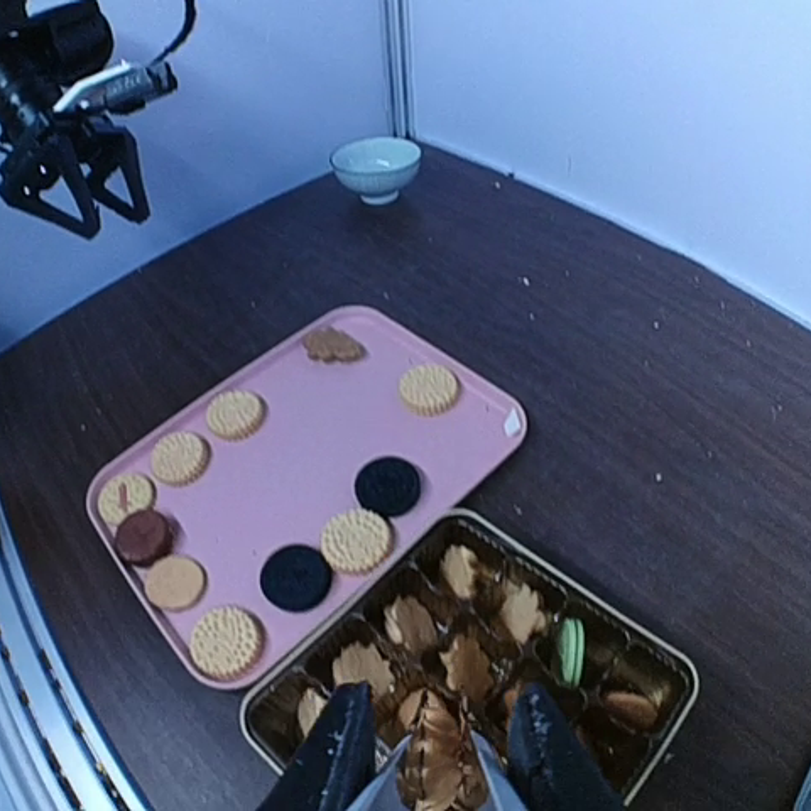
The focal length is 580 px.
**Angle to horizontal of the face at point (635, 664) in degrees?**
~24°

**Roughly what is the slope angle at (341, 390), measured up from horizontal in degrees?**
~0°

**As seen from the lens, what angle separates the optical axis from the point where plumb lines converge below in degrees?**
~41°

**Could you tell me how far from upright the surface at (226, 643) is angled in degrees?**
~88°

